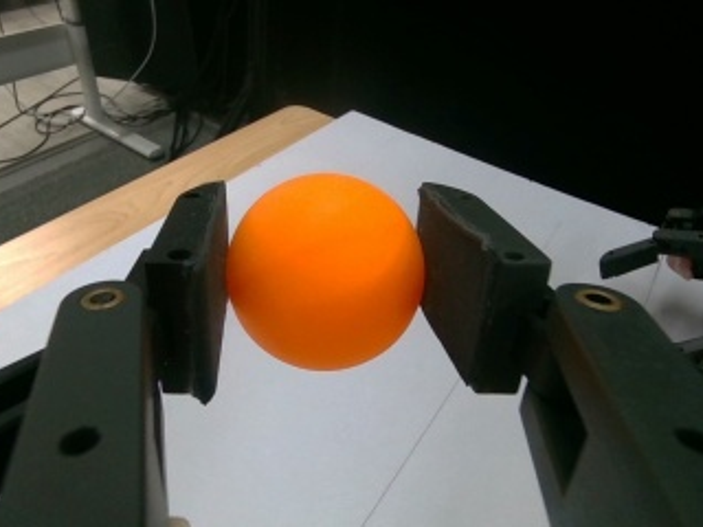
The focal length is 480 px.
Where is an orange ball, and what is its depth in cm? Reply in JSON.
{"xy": [326, 262], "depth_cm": 9.7}
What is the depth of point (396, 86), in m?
1.359
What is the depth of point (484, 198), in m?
0.523
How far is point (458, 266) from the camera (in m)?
0.093
